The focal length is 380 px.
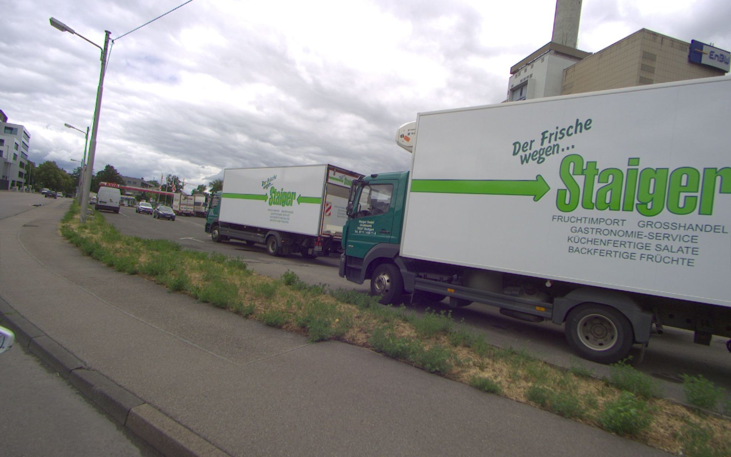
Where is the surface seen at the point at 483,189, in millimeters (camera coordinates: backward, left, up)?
(-6091, -1882, 776)

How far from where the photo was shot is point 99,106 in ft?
55.2

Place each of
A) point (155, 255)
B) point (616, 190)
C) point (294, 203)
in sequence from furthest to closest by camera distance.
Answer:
point (294, 203), point (155, 255), point (616, 190)

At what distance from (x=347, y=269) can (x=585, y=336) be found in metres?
4.54

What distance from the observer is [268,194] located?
53.4 ft

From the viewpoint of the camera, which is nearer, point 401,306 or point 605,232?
point 605,232

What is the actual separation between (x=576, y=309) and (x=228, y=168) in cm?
1741

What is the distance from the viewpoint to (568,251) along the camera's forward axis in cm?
530

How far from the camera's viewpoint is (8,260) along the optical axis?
7.13 meters

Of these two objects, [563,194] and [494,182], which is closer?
[563,194]

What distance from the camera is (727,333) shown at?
483 centimetres

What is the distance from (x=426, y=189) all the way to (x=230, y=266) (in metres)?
5.21

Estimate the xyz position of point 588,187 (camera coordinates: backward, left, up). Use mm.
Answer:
(-5191, -3064, 685)

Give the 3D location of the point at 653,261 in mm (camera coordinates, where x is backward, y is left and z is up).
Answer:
(-4695, -3577, -269)

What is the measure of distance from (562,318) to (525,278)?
1.13m

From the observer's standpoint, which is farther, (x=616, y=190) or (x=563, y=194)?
(x=563, y=194)

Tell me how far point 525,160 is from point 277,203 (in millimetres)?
11790

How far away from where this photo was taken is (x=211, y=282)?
22.4 feet

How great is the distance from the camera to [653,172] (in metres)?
4.77

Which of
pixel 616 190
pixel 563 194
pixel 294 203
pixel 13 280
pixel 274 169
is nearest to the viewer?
pixel 616 190

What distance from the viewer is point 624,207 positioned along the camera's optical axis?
493cm

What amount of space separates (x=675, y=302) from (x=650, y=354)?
1469 mm

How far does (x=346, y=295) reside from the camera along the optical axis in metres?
7.80
